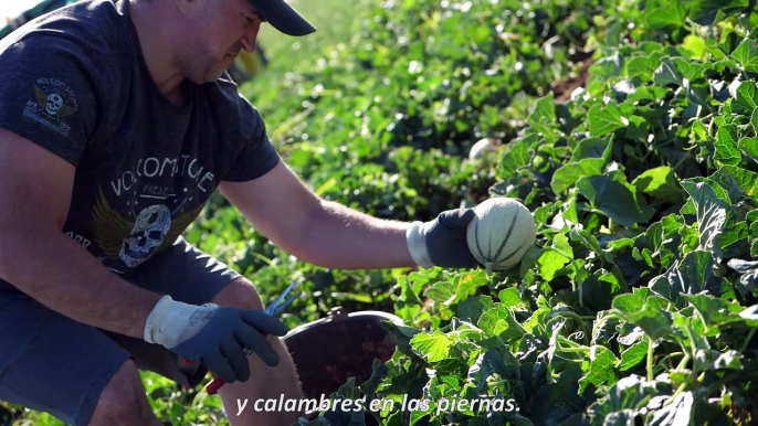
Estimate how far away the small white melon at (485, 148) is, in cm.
457.4
